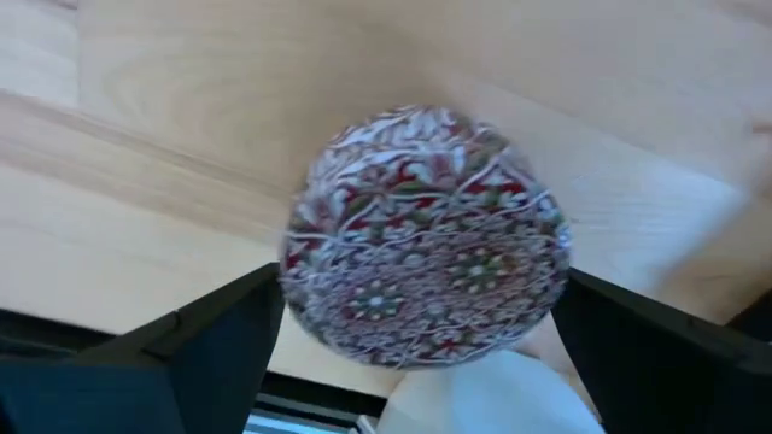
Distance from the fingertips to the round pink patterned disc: 3.0 centimetres.
